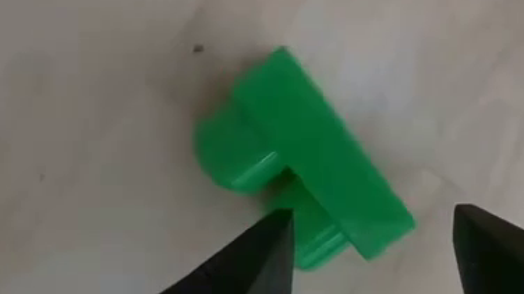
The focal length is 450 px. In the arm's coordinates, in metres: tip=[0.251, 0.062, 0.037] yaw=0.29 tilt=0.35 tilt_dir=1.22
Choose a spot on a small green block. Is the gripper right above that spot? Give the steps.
Small green block: pixel (294, 163)
Going straight down, the gripper lands at: (356, 215)
Offset right in the image ≈ -0.017 m
Offset up in the image ≈ 0.013 m
Image right, in the arm's axes = (cos(yaw), sin(yaw)) = (cos(0.29), sin(0.29)) = (0.958, 0.286)
Image up, in the arm's axes = (-sin(yaw), cos(yaw)) = (-0.286, 0.958)
Move = offset right · image right + offset up · image up = -0.017 · (0.958, 0.286) + 0.013 · (-0.286, 0.958) = (-0.020, 0.008) m
New position = tip + move = (0.251, 0.062) + (-0.020, 0.008) = (0.231, 0.070) m
Length of the move = √((-0.020)² + 0.008²) = 0.022 m
Lined up (within 0.02 m)? 0.022 ≥ 0.02, so no
